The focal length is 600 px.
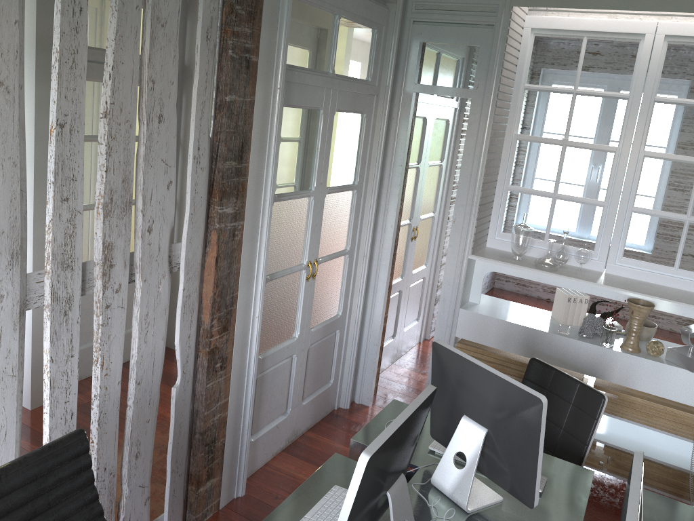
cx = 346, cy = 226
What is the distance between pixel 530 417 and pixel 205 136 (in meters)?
1.57

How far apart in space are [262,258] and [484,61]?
176 centimetres

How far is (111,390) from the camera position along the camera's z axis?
2.22m

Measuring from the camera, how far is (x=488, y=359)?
12.1 feet

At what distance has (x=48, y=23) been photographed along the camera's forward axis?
321cm

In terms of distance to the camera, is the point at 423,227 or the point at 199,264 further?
the point at 423,227

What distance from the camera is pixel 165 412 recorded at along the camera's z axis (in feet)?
12.3

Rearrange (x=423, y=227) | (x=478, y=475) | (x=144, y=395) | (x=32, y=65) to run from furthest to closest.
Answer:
(x=423, y=227) → (x=32, y=65) → (x=144, y=395) → (x=478, y=475)

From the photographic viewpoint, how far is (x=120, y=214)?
6.86 feet

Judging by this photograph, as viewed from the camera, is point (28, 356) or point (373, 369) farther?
point (373, 369)

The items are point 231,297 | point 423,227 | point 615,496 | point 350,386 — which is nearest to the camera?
point 231,297

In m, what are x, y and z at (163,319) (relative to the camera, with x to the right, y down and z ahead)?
(-0.73, 0.37, 2.39)

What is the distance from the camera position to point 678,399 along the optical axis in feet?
10.6

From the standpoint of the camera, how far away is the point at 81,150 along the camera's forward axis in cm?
190

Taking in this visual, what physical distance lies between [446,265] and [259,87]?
1760 mm

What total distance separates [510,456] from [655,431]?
7.17 ft

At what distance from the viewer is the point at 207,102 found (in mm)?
2363

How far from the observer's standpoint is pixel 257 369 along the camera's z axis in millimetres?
3088

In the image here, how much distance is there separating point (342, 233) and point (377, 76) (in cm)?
97

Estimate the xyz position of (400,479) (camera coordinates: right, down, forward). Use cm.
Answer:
(15, 71, 169)

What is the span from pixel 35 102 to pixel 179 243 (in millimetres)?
1500

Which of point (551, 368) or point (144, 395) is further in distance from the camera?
point (551, 368)

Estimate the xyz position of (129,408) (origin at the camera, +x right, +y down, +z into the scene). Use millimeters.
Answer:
(-845, 704, 2334)
